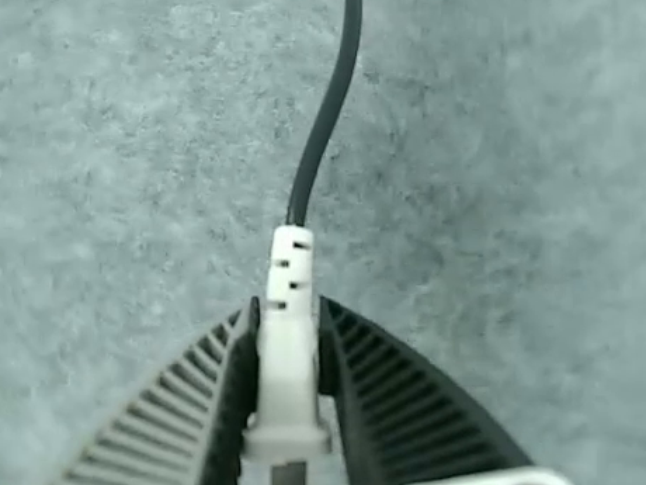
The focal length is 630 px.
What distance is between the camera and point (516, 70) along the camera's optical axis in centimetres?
24.2

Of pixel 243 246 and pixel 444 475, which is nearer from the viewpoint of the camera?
pixel 444 475

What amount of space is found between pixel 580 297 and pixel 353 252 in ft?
0.278

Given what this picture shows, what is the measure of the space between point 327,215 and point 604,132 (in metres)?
0.112

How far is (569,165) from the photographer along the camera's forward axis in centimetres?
23.8

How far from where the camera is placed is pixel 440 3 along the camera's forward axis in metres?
0.243

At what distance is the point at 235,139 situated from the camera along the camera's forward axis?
230 mm

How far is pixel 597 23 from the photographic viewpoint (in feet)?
0.809

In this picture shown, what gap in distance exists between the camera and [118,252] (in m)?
0.221

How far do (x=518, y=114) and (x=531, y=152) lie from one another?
0.61 inches

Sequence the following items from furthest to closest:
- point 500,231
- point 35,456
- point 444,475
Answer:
point 500,231, point 35,456, point 444,475

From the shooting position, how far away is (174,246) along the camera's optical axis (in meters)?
0.223

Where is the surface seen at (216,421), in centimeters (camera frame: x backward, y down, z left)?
(-9.0, 2.5, 1.5)

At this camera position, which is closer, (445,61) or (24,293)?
(24,293)

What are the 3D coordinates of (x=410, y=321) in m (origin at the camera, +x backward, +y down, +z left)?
(-0.225, 0.028, -0.031)

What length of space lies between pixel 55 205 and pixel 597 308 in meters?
0.196

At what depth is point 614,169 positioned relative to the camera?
0.238 metres
